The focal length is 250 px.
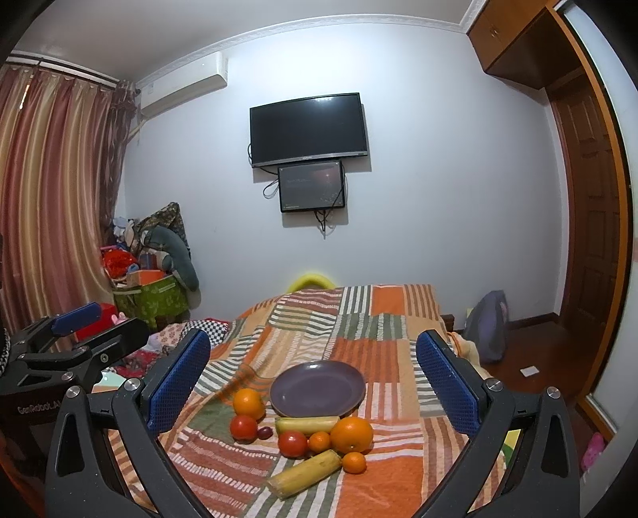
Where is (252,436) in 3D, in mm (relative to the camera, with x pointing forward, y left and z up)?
(325, 99, -285)

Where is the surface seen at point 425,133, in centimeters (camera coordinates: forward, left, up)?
(130.2, -72.6, 84.2)

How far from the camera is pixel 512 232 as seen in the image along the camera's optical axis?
4.314 ft

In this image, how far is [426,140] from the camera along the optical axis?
51.61 inches

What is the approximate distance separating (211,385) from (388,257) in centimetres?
128.2

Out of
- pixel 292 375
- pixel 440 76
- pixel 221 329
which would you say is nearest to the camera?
pixel 292 375

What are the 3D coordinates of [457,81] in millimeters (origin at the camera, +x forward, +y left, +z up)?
(1158, -1040, 1306)

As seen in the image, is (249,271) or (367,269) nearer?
(367,269)

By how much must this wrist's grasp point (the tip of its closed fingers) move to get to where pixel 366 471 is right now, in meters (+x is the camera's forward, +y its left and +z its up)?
(0.113, -0.074, -0.249)

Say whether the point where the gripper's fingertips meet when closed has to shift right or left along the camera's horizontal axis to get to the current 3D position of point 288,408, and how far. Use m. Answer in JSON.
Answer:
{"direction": "left", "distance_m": 0.045}

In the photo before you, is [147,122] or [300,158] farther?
[147,122]

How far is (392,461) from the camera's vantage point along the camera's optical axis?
24.9 cm

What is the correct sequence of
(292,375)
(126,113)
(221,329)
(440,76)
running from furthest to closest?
(126,113), (440,76), (221,329), (292,375)

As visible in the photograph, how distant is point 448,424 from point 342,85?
1.772 metres

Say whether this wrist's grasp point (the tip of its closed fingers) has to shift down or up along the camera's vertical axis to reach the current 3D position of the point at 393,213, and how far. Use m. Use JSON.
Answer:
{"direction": "up", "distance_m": 0.348}

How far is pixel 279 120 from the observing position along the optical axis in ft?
4.450

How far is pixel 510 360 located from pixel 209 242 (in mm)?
2220

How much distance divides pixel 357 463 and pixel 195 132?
203.0 cm

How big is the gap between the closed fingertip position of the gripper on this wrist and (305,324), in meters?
0.606

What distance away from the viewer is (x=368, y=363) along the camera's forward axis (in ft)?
1.761

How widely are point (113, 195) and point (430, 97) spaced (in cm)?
258.3

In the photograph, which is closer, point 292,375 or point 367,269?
point 292,375

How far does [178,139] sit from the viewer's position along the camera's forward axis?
1.553 metres

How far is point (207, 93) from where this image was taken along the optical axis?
57.00 inches

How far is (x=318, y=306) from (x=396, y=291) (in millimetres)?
284

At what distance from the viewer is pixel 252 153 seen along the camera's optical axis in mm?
1425

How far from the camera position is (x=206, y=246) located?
1.673 meters
